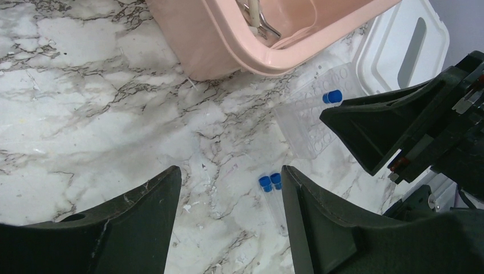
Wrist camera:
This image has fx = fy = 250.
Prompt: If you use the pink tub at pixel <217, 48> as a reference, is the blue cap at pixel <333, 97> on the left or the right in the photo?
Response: right

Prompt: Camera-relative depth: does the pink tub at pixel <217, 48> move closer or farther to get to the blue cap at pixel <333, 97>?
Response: farther

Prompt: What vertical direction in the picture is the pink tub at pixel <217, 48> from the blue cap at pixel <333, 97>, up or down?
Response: up

